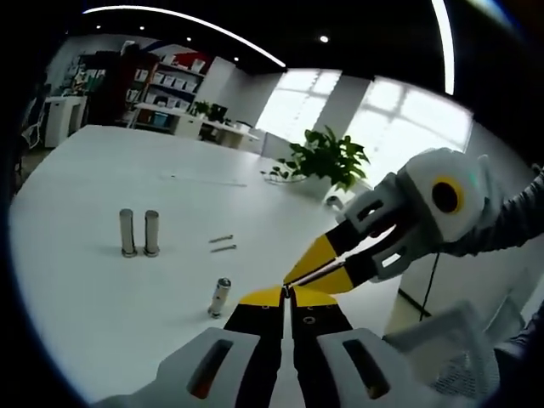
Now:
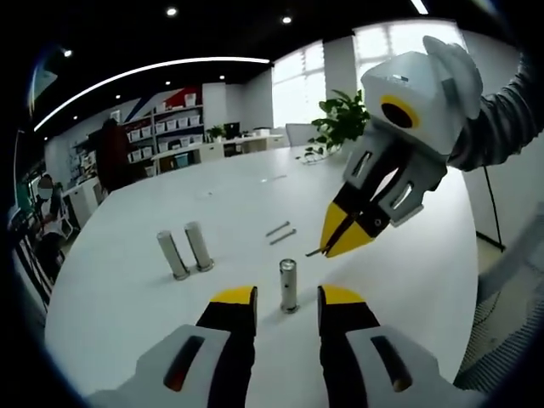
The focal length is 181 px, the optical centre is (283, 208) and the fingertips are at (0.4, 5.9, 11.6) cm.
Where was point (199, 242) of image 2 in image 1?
[154, 230]
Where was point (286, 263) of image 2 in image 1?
[225, 282]
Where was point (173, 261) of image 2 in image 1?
[126, 237]
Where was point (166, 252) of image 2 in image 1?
[122, 226]
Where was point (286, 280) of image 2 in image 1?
[219, 294]
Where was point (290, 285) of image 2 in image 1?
[221, 298]
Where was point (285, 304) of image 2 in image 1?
[212, 310]
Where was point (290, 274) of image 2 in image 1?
[224, 291]
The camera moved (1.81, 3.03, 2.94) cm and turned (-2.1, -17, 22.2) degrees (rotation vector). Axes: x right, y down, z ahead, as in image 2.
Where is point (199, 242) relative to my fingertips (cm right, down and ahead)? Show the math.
Match in image 1: (154, 230)
Lens distortion: too large to triangulate
Depth ≈ 19.8 cm
Right of the camera ≈ -10.1 cm
Down from the camera ≈ 4.1 cm
Offset = (right, down, depth) − fingertips = (-10.1, 4.1, 19.8) − (0.4, 5.9, 11.6) = (-10.5, -1.8, 8.2) cm
Between the fingers? no
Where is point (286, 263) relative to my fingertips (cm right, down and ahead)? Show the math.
Match in image 1: (225, 282)
Lens distortion: too large to triangulate
Depth ≈ 13.8 cm
Right of the camera ≈ 0.3 cm
Down from the camera ≈ 4.4 cm
Offset = (right, down, depth) − fingertips = (0.3, 4.4, 13.8) − (0.4, 5.9, 11.6) = (-0.1, -1.5, 2.2) cm
Between the fingers? no
